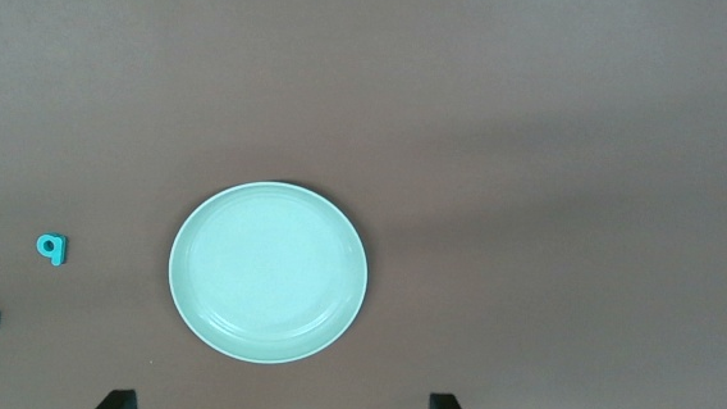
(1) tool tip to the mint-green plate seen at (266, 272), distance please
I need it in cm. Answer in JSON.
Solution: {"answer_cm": 35.9}
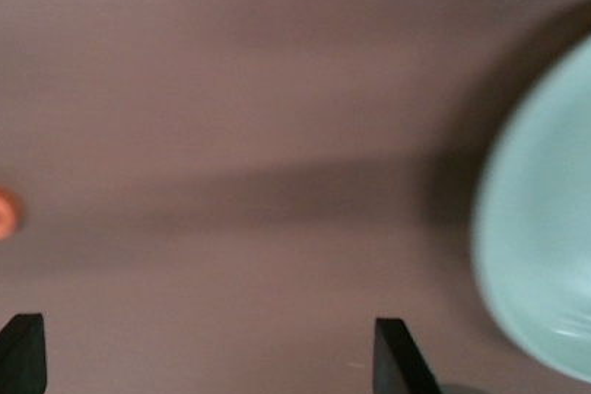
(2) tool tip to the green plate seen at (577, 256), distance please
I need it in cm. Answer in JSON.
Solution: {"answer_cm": 19.2}
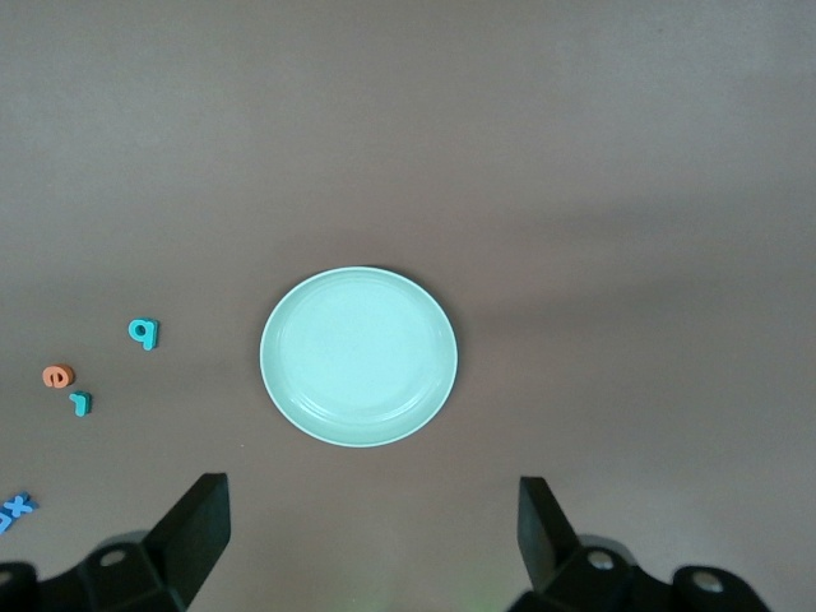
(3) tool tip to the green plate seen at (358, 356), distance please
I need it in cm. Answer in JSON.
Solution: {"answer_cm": 35.9}
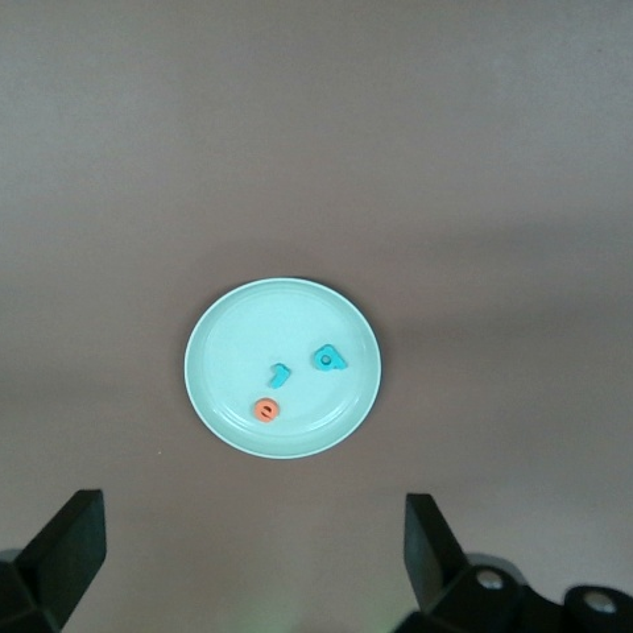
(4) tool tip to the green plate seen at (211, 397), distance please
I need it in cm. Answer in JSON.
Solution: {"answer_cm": 38.6}
